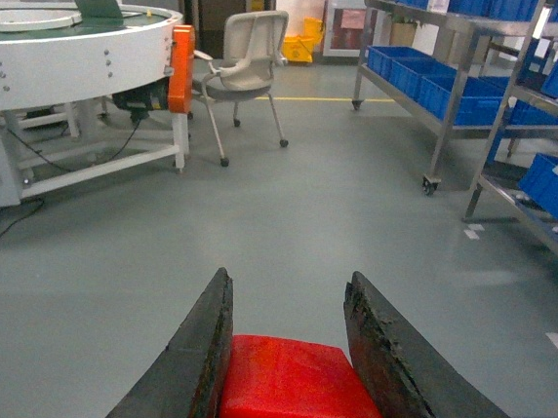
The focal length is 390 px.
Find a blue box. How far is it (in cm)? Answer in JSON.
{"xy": [539, 182], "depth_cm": 160.9}
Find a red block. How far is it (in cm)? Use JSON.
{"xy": [281, 379], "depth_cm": 7.9}
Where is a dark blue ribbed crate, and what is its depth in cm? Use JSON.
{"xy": [407, 70], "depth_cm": 247.0}
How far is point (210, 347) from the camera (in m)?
0.07
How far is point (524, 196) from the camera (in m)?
1.70
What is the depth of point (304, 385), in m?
0.08
